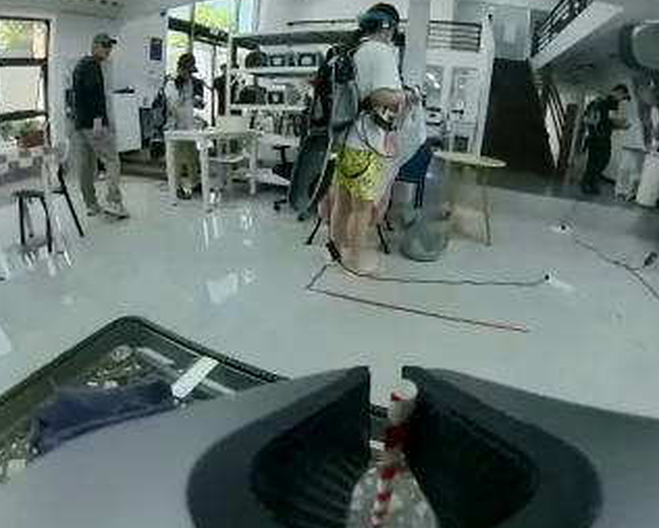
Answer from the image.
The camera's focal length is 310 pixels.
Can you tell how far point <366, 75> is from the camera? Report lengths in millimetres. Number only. 1428
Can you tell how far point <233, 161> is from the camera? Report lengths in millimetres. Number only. 3345
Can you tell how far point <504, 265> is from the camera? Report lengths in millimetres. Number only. 2105
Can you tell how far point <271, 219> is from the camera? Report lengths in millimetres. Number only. 2923
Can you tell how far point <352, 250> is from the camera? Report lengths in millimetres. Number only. 1998
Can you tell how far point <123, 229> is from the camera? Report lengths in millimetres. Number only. 2681
